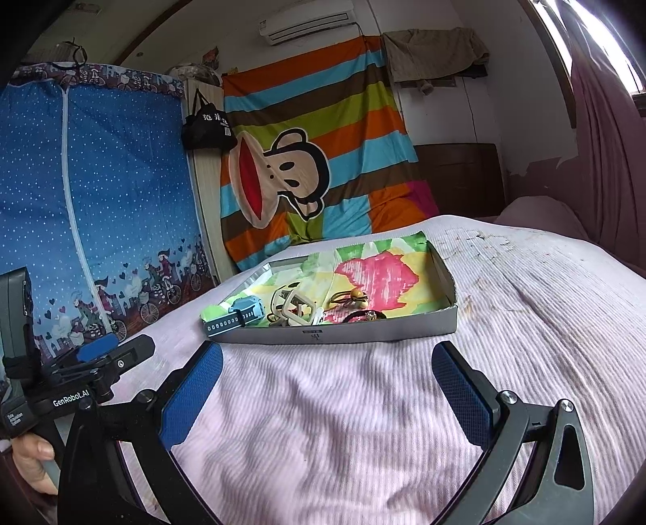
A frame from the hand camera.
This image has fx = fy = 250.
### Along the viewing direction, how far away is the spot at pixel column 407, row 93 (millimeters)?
Roughly 1359 mm from the viewpoint.

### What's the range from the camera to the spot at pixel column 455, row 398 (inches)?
It's about 3.1 in away.

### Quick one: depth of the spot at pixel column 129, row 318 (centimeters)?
It's 76.2 cm away.

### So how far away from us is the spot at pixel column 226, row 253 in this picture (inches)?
Roughly 60.8 in from the viewpoint.

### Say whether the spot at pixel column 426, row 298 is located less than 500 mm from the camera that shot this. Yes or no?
Yes.

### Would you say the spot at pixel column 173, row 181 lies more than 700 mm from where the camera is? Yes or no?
Yes.

